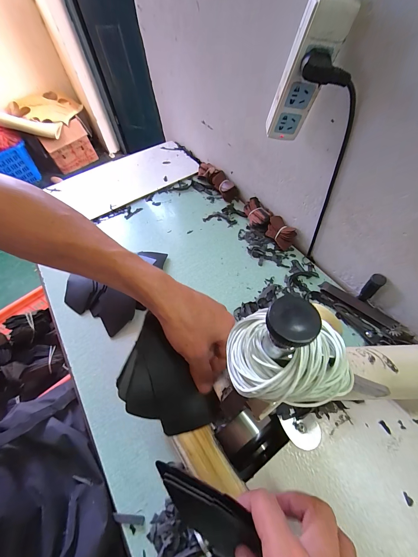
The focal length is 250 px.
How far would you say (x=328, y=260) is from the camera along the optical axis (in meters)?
0.562

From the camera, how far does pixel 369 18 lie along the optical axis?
296mm

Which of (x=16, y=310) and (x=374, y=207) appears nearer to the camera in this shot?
(x=374, y=207)

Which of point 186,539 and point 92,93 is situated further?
point 92,93

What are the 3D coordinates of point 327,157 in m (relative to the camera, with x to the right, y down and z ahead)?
(0.207, -0.211, 0.437)

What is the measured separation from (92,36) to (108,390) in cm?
231.9

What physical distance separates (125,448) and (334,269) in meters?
0.527

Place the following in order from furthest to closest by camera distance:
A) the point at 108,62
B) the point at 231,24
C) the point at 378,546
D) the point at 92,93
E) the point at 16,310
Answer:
1. the point at 92,93
2. the point at 108,62
3. the point at 16,310
4. the point at 231,24
5. the point at 378,546

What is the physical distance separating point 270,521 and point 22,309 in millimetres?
1295

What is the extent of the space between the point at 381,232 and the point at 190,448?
1.402ft

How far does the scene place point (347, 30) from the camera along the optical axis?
0.306m

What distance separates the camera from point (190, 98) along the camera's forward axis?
2.695ft

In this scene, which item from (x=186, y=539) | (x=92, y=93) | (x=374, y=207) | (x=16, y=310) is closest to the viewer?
(x=186, y=539)

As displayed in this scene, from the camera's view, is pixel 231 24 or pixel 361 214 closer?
pixel 361 214

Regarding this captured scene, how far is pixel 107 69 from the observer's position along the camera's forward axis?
190.0 centimetres

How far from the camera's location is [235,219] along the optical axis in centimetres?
68.2

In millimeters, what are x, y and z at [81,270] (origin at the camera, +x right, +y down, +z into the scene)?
(-129, -8, 254)

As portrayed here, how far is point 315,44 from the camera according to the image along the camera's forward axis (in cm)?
31.5

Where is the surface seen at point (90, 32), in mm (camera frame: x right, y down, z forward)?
(-803, -1665, 1693)

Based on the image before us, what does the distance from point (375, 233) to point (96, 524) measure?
60.4 cm

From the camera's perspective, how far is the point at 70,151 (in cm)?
212.8

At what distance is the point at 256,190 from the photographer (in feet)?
2.152

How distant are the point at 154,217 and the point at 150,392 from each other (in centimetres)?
52.6
